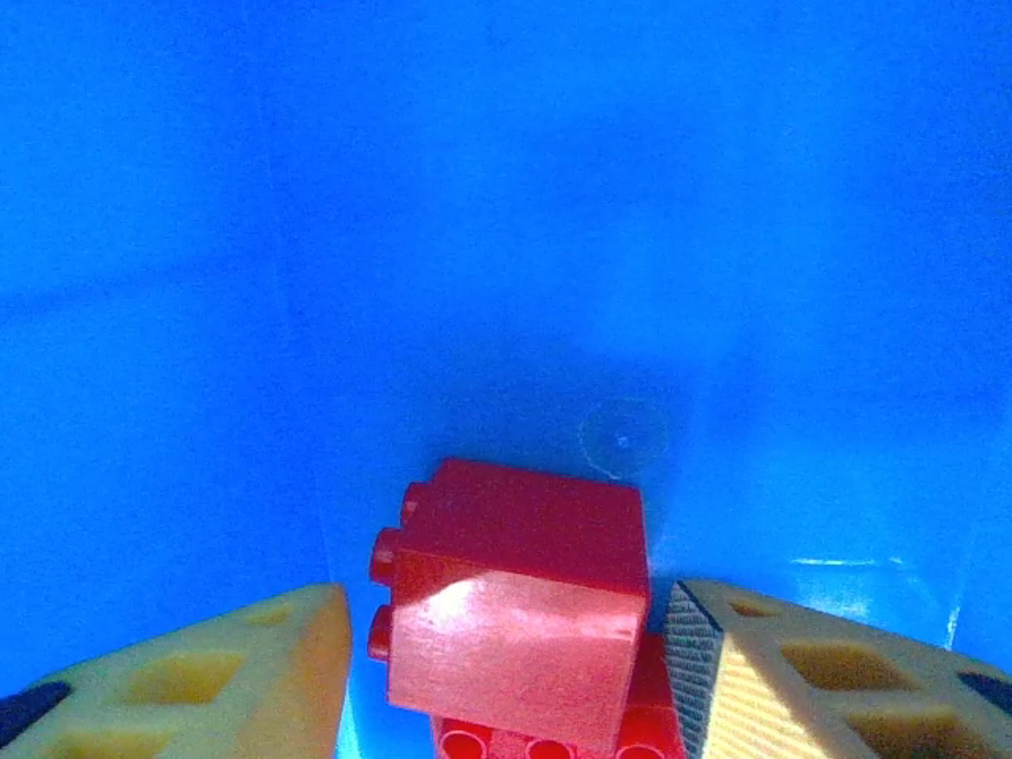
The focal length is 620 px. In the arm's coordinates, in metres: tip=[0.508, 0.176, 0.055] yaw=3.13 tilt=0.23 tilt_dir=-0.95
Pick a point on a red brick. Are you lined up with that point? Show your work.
Red brick: pixel (514, 609)
Going straight down, the gripper lands at: (508, 615)
Offset right in the image ≈ 0.001 m
Offset up in the image ≈ 0.003 m
Image right, in the arm's axes = (cos(yaw), sin(yaw)) = (cos(3.13), sin(3.13)) = (-1.000, 0.012)
Image up, in the arm's axes = (-sin(yaw), cos(yaw)) = (-0.012, -1.000)
Move = offset right × image right + offset up × image up = 0.001 × (-1.000, 0.012) + 0.003 × (-0.012, -1.000) = (-0.001, -0.003) m
Target = tip + move = (0.508, 0.176) + (-0.001, -0.003) = (0.507, 0.173) m
Length of the move = √((-0.001)² + (-0.003)²) = 0.003 m
Lined up (within 0.02 m)? 0.003 < 0.02, so yes
